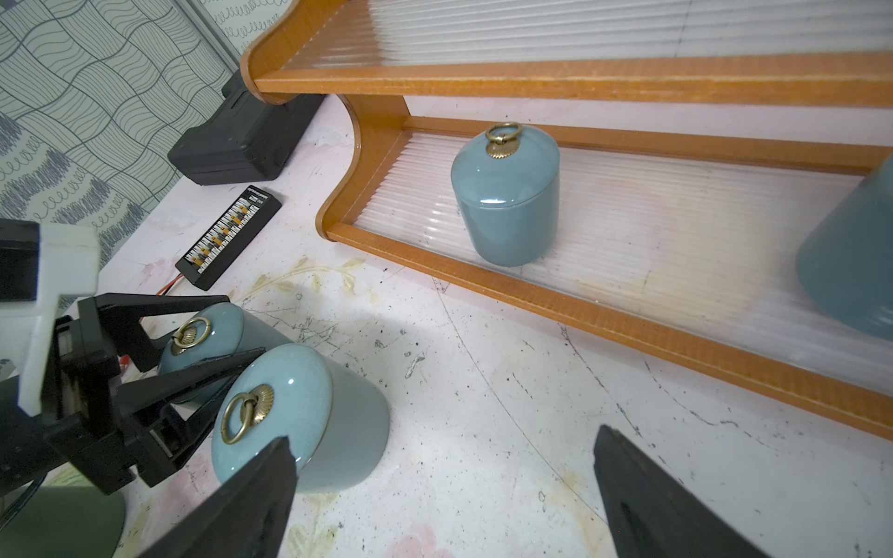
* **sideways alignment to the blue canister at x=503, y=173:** 0.04 m to the right
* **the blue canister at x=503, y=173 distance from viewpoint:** 0.20 m
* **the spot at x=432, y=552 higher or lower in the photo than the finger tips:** lower
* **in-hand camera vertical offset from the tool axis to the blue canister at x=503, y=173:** 0.05 m up
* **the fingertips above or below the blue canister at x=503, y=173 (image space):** below
